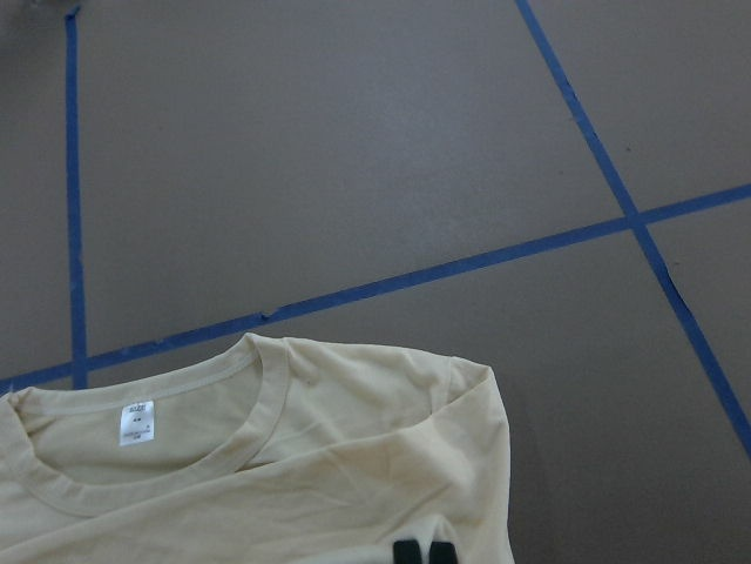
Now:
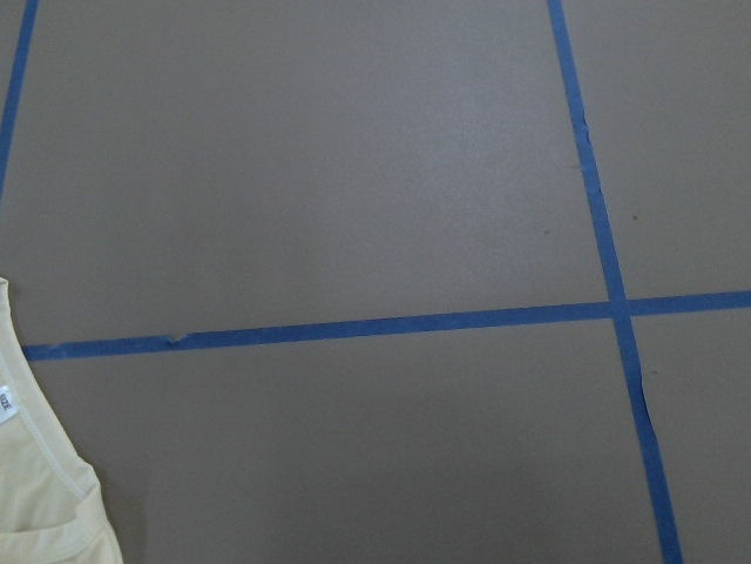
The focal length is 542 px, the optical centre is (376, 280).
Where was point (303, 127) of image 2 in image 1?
[335, 128]
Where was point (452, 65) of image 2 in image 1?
[448, 59]
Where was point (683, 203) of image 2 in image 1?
[663, 132]
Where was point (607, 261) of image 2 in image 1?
[615, 186]
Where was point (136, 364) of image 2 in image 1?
[238, 341]
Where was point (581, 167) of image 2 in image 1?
[575, 119]
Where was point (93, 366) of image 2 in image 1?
[199, 350]
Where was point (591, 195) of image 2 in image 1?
[589, 139]
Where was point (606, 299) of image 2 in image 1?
[622, 215]
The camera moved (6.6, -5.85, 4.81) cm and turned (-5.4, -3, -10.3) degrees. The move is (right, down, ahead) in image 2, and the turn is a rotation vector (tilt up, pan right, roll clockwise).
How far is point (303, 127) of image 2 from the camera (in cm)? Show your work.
Same point in image 1: (335, 128)
Lens distortion: small
With the camera's turn undone = (335, 128) rotated by (5.4, 3, 10.3) degrees = (396, 69)
Disparity in x = 396 - 303 = 93 px
Pixels from centre = 396 - 376 = 20 px
Depth = (focal length * move right - pixels from centre * move ahead) / disparity = (542 * 6.6 - 20 * 4.81) / 93 = (3577.2 - 96.2) / 93 = 3481 / 93 = 37.4 cm
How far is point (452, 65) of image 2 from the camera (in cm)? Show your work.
Same point in image 1: (448, 59)
Lens distortion: small
With the camera's turn undone = (448, 59) rotated by (5.4, 3, 10.3) degrees = (526, 15)
Disparity in x = 526 - 452 = 74 px
Pixels from centre = 526 - 376 = 150 px
Depth = (focal length * move right - pixels from centre * move ahead) / disparity = (542 * 6.6 - 150 * 4.81) / 74 = (3577.2 - 721.5) / 74 = 2855.7 / 74 = 38.6 cm
